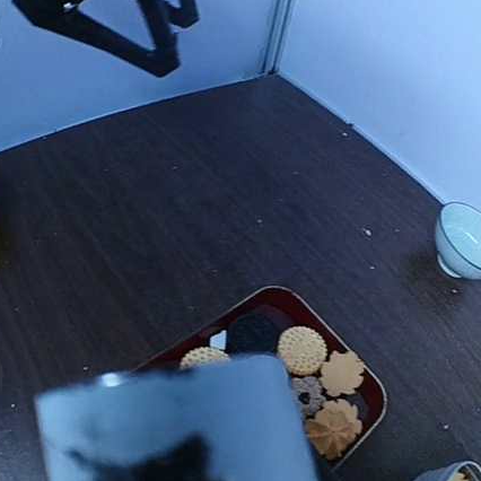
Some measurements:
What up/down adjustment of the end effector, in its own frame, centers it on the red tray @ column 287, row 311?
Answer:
12.9 centimeters down
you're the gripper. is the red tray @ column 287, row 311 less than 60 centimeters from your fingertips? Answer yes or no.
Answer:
Yes
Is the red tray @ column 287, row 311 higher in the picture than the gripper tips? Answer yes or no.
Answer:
Yes
